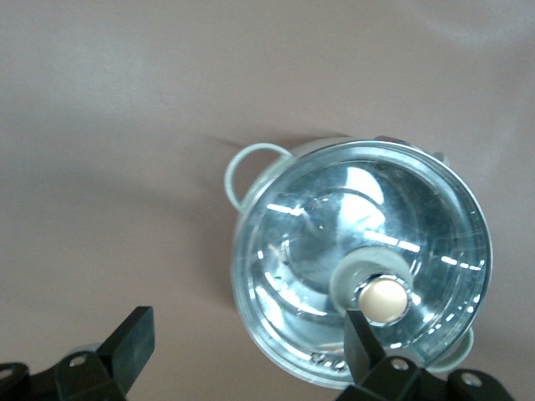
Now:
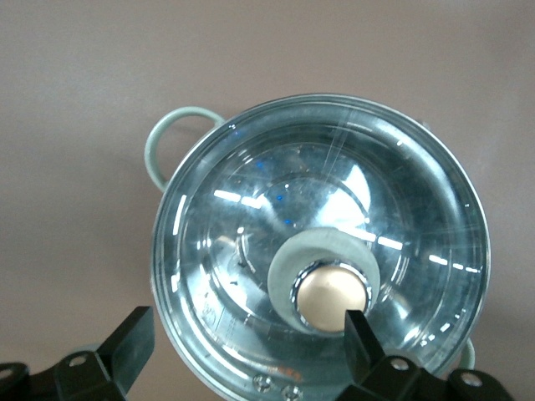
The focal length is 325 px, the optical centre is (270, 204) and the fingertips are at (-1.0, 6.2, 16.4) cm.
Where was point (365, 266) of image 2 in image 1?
[403, 274]
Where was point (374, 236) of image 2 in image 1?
[396, 240]
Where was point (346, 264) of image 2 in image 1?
[393, 275]
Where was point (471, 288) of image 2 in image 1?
[472, 284]
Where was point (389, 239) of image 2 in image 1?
[409, 243]
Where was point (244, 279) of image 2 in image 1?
[287, 274]
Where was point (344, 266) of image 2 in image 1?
[392, 277]
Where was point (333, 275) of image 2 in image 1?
[385, 284]
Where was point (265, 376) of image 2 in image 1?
[319, 353]
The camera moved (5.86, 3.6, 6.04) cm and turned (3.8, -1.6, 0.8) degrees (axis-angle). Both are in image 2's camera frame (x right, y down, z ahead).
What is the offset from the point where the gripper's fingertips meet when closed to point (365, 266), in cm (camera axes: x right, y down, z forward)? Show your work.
Match in image 1: (403, 274)
Lens distortion: small
Corrected for the turn = (403, 274) rotated by (-3.8, 1.6, -0.8) degrees = (417, 296)
Parallax in x = 417 - 365 = 52 px
Pixels from centre = 417 - 270 = 147 px
Depth = (focal length * move right - pixels from centre * move ahead) / parallax = (325 * 5.86 - 147 * 6.04) / 52 = (1904.5 - 887.88) / 52 = 1016.62 / 52 = 19.6 cm
Right of the camera = (x - centre x) * depth / focal length = (365 - 270) * 19.6 / 325 = 5.7 cm
Down from the camera = (y - centre y) * depth / focal length = (266 - 204) * 19.6 / 325 = 3.7 cm
Offset = (right, down, depth) - fingertips = (5.7, 3.7, 19.6) - (-1.0, 6.2, 16.4) = (6.7, -2.5, 3.2) cm
Would the fingertips close on that exact spot? no
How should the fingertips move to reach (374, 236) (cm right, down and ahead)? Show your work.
Match in image 1: (396, 240)
Lens distortion: small
Corrected for the turn = (396, 240) rotated by (-3.8, 1.6, -0.8) degrees = (408, 261)
Parallax in x = 408 - 374 = 34 px
Pixels from centre = 408 - 270 = 138 px
Depth = (focal length * move right - pixels from centre * move ahead) / parallax = (325 * 5.86 - 138 * 6.04) / 34 = (1904.5 - 833.52) / 34 = 1070.98 / 34 = 31.5 cm
Right of the camera = (x - centre x) * depth / focal length = (374 - 270) * 31.5 / 325 = 10.1 cm
Down from the camera = (y - centre y) * depth / focal length = (236 - 204) * 31.5 / 325 = 3.1 cm
Offset = (right, down, depth) - fingertips = (10.1, 3.1, 31.5) - (-1.0, 6.2, 16.4) = (11.1, -3.1, 15.1) cm
Would the fingertips close on that exact spot? no
